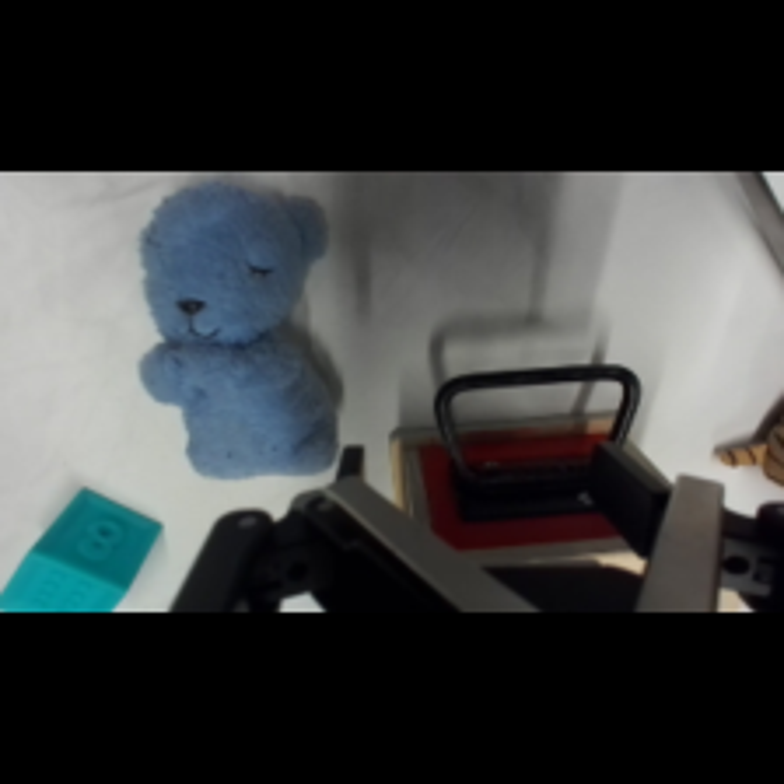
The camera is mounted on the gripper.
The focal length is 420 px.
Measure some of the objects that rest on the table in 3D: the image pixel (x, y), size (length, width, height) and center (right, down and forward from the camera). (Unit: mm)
- blue teddy bear: [225, 264]; [136, 77, 64]; [-70, -24, 208] mm

